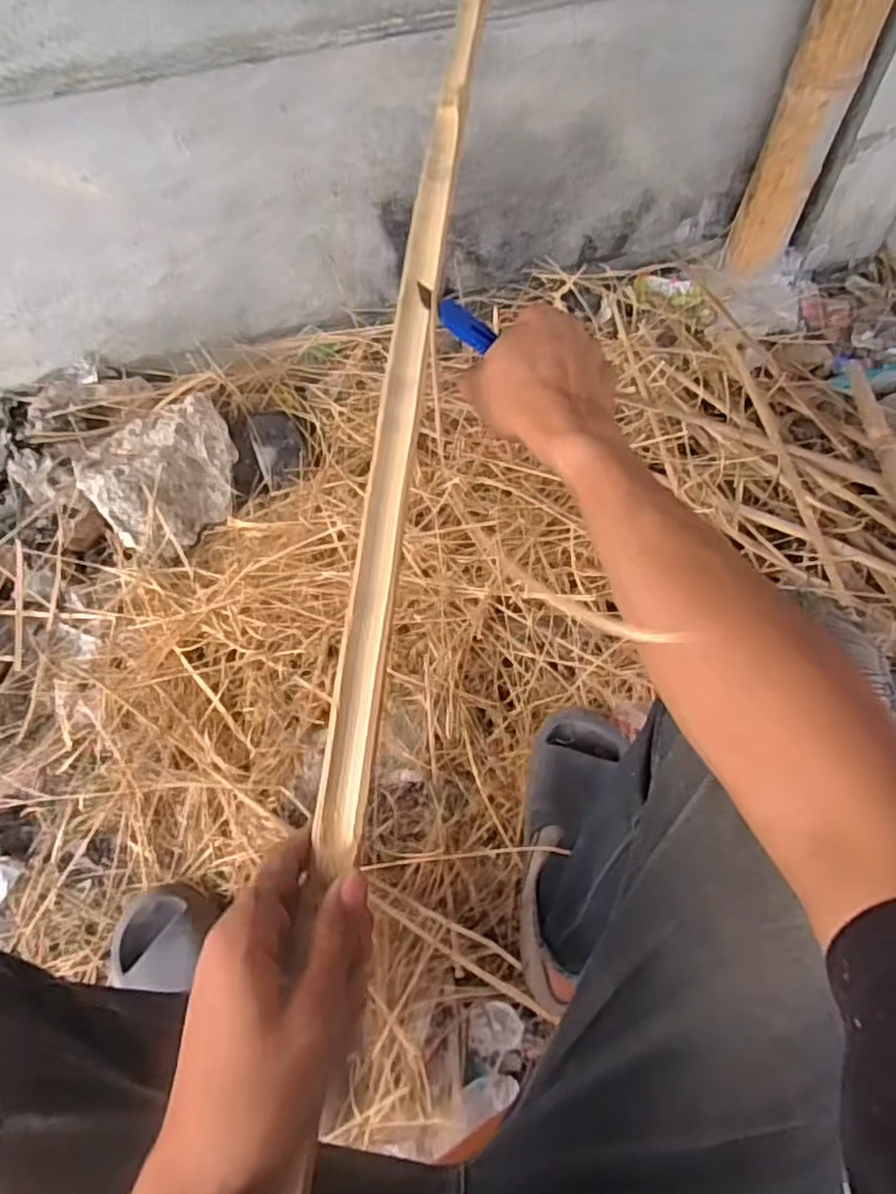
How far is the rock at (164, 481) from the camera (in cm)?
100.9
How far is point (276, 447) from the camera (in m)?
1.035
